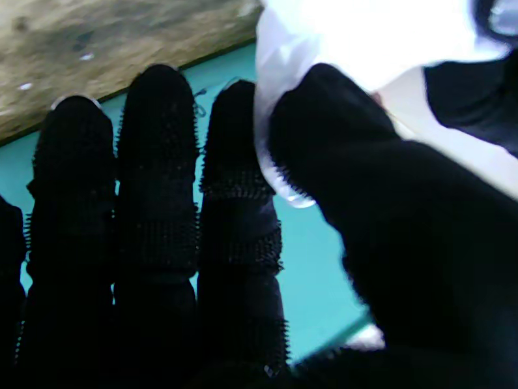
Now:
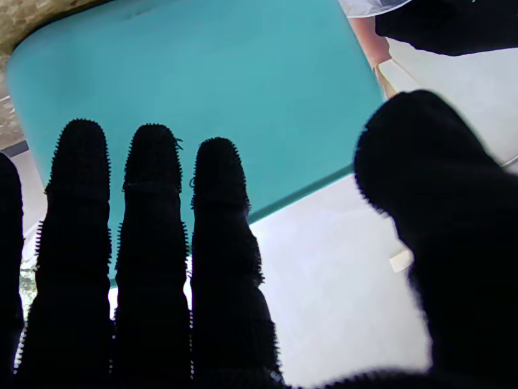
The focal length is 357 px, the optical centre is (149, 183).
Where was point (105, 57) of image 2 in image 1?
hidden
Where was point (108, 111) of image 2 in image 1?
hidden
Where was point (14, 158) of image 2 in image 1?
out of view
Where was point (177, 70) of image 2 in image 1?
hidden
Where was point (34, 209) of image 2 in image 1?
hidden
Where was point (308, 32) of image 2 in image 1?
hidden
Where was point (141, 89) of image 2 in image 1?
hidden
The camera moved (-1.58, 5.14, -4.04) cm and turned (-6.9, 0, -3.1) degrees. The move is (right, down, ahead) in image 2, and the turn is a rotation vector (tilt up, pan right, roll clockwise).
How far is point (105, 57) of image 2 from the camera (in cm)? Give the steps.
Same point in image 1: hidden, so can't triangulate
Depth by eye ≈ 19.4 cm
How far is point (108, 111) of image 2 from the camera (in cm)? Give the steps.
Same point in image 1: hidden, so can't triangulate
Depth by eye ≈ 19.2 cm
